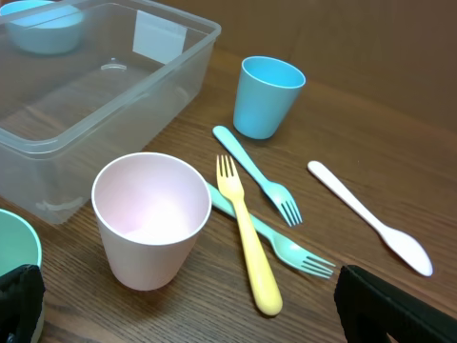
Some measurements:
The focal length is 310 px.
(1) If this image is rotated 90 degrees counterclockwise, would the blue cup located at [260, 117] end up below or above the gripper? Return JSON.
Solution: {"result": "above"}
(2) Suppose someone nudged the blue cup farther from the gripper. In the camera's view, would it shift right or left? Return JSON.
Solution: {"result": "right"}
